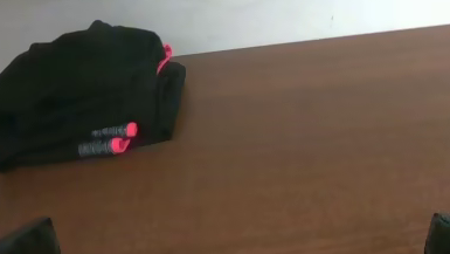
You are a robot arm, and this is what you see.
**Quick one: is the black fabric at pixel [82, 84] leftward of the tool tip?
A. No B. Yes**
B

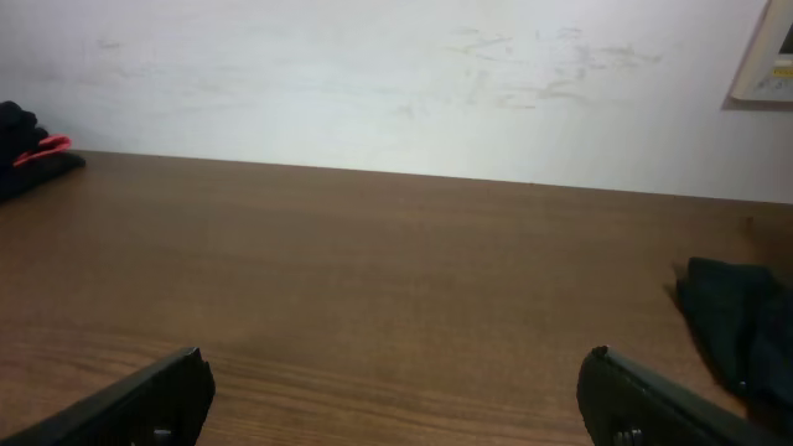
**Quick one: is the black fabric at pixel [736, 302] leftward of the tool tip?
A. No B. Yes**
A

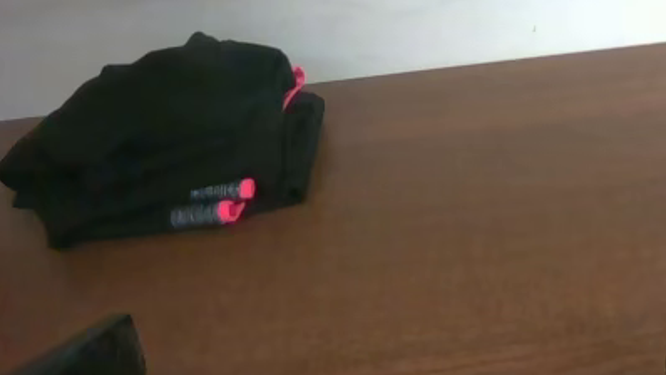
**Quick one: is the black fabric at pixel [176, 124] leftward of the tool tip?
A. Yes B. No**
A

